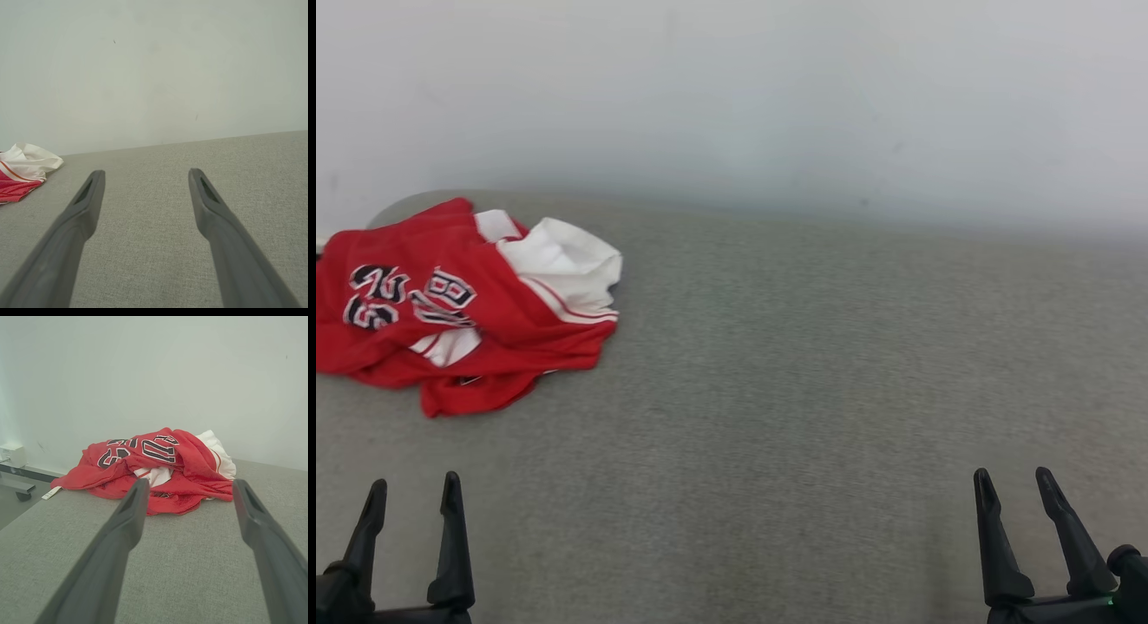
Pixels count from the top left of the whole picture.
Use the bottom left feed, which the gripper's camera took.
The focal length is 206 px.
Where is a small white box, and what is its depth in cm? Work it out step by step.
Pixel: (12, 454)
Endpoints: (10, 443), (18, 468)
Apparent span = sqrt((18 - 10)^2 + (468 - 443)^2) = 26 px
True span ≈ 10.7 cm
Depth = focal length * true span / apparent span = 206 * 10.7 / 26 = 84.8 cm
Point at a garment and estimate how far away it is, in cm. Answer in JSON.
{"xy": [166, 465], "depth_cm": 31.8}
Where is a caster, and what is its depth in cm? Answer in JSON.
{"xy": [24, 497], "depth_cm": 74.4}
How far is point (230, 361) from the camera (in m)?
0.57
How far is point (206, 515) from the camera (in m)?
0.30
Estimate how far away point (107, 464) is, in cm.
34.1
